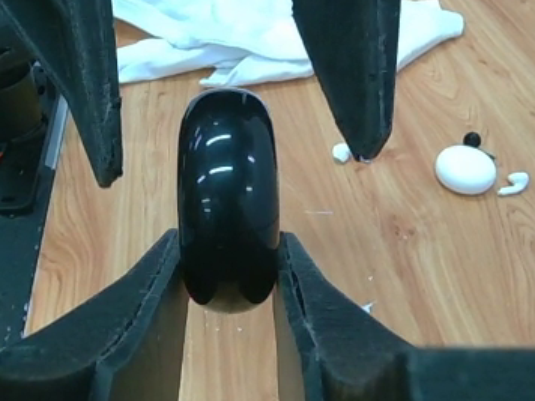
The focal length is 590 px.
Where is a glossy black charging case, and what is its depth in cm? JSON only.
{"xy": [227, 195], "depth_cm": 11.2}
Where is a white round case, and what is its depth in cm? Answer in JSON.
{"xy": [468, 168], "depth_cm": 47.9}
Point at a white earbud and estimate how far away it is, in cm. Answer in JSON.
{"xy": [516, 180], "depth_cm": 49.0}
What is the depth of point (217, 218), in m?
0.11
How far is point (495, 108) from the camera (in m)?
0.58
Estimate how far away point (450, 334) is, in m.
0.39
